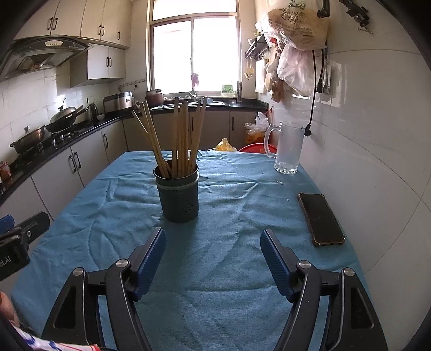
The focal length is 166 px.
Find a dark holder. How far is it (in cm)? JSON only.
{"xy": [178, 197], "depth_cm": 27.9}
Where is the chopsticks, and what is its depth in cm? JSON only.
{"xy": [177, 140], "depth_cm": 30.3}
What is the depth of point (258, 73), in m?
1.360
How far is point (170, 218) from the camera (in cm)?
31.3
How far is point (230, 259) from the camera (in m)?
0.248
